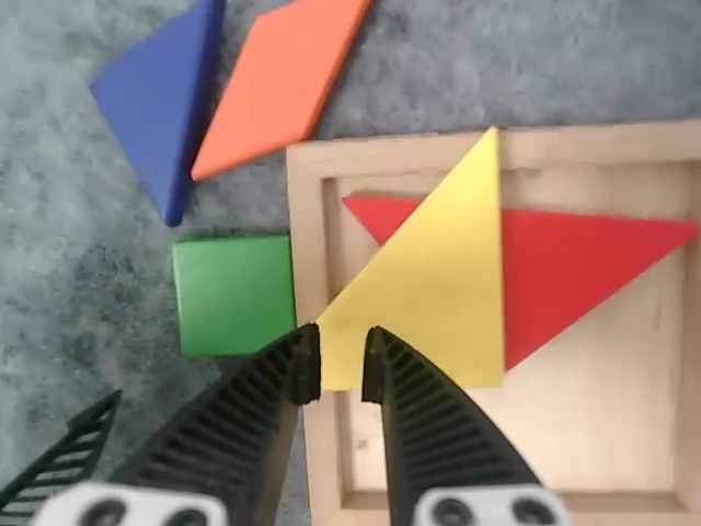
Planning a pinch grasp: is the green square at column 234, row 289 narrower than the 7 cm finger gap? Yes
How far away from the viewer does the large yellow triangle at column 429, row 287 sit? 13.3 cm
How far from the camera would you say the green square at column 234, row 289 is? 14.5 cm
